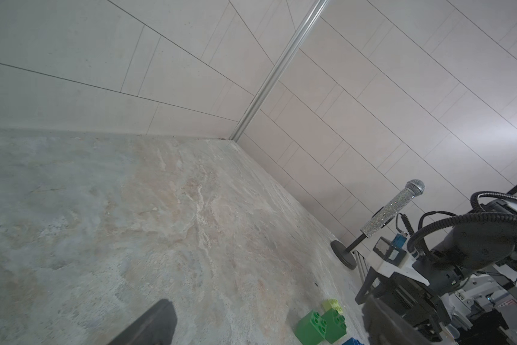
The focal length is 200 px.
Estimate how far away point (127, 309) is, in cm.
21.5
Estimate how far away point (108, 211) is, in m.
0.278
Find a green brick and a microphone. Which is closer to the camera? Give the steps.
Green brick: pixel (310, 330), depth ≈ 31.7 cm
Microphone: pixel (413, 190), depth ≈ 60.4 cm
Comparison: 31.7 < 60.4
Answer: green brick
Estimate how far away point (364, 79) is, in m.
0.739
